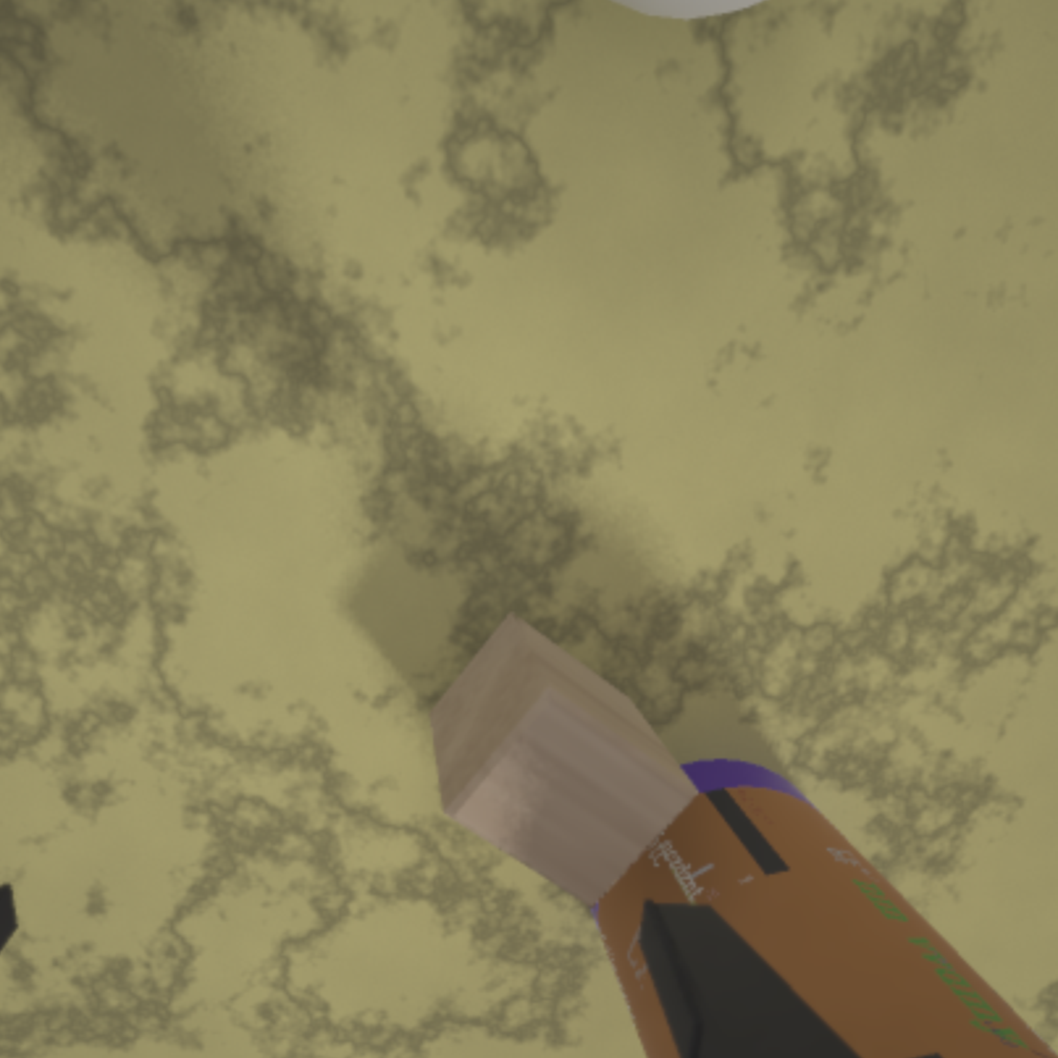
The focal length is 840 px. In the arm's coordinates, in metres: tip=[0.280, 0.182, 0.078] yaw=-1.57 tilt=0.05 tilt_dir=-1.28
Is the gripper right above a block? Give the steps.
Block: pixel (552, 762)
Spot straight below the gripper: (353, 658)
Error right in the picture ~ 0.039 m
Error up in the picture ~ -0.001 m
Picture right, in the arm's axes = (cos(yaw), sin(yaw)) = (cos(-1.57), sin(-1.57)) = (0.001, -1.000)
Picture up, in the arm's axes = (-sin(yaw), cos(yaw)) = (1.000, 0.001)
Move = error right * picture right + error up * picture up = 0.039 * (0.001, -1.000) + (-0.001) * (1.000, 0.001) = (-0.001, -0.039) m
Target = tip + move = (0.280, 0.182) + (-0.001, -0.039) = (0.279, 0.143) m
Distance to move = sqrt((-0.001)**2 + (-0.039)**2) = 0.039 m
Lined up (within 0.02 m)? 0.039 >= 0.02, so no
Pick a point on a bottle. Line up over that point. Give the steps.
Bottle: pixel (899, 1030)
Spot straight below the gripper: (353, 658)
Error right in the picture ~ 0.087 m
Error up in the picture ~ -0.026 m
Picture right, in the arm's axes = (cos(yaw), sin(yaw)) = (cos(-1.57), sin(-1.57)) = (0.001, -1.000)
Picture up, in the arm's axes = (-sin(yaw), cos(yaw)) = (1.000, 0.001)
Move = error right * picture right + error up * picture up = 0.087 * (0.001, -1.000) + (-0.026) * (1.000, 0.001) = (-0.026, -0.087) m
Target = tip + move = (0.280, 0.182) + (-0.026, -0.087) = (0.254, 0.095) m
Distance to move = sqrt((-0.026)**2 + (-0.087)**2) = 0.091 m
Already lined up (within 0.02 m)? 0.091 >= 0.02, so no
